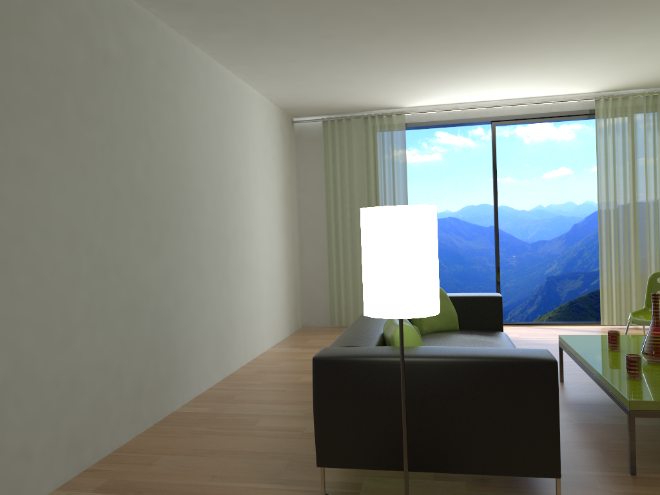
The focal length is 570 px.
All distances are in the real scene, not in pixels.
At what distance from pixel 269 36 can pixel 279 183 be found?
7.86ft

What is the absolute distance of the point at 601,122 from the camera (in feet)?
20.9

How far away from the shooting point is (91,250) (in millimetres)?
3021

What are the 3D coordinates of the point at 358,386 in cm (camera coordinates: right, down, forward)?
(12, 59, 242)

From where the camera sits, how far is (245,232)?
5.34m

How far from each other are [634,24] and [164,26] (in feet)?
11.2

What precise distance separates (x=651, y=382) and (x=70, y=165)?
3129 mm

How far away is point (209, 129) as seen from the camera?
4582 millimetres

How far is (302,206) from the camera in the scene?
7239mm

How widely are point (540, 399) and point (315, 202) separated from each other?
5.17 meters

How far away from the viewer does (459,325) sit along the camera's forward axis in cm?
460

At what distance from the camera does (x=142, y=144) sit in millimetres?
3565

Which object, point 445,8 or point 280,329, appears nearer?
point 445,8

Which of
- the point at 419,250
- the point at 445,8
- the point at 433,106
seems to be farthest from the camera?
the point at 433,106

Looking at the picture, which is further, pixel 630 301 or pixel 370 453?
pixel 630 301

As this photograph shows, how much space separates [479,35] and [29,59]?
10.4 feet

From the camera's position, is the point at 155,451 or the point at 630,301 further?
the point at 630,301

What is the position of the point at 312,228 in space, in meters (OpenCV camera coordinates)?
(-0.22, -0.24, 7.22)

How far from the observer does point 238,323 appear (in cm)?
508

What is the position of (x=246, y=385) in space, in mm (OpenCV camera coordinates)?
(-652, 1079, 4462)

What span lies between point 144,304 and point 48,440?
1041 mm

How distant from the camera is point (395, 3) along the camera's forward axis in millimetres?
3705

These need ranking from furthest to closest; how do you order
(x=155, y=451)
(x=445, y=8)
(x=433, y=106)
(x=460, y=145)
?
1. (x=460, y=145)
2. (x=433, y=106)
3. (x=445, y=8)
4. (x=155, y=451)
